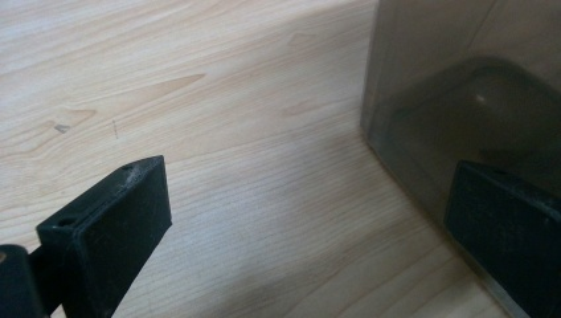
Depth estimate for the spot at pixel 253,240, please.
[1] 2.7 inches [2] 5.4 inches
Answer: 2
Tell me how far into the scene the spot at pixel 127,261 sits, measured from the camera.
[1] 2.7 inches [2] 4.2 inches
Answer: 1
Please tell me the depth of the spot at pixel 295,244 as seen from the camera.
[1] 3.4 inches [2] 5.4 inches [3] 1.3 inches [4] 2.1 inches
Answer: 2
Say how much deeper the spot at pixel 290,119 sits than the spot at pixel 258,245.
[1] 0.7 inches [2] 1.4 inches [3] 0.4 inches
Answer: 2
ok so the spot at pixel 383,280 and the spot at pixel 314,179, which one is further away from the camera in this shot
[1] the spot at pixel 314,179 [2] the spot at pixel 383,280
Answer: 1
